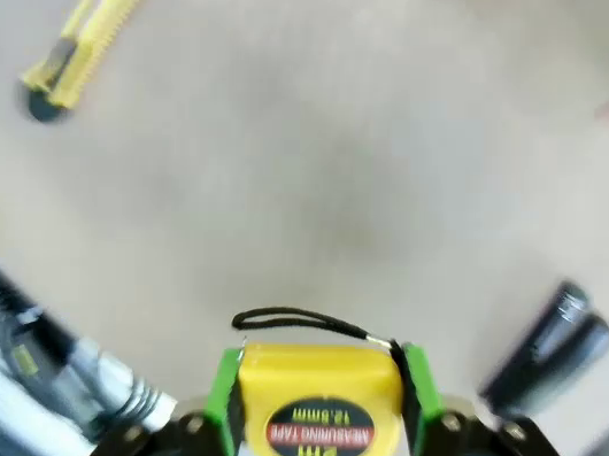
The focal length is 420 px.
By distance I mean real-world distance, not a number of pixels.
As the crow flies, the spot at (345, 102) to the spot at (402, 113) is 0.034 metres.
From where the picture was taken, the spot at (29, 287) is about 0.265 metres away.
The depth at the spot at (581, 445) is 0.343 metres.
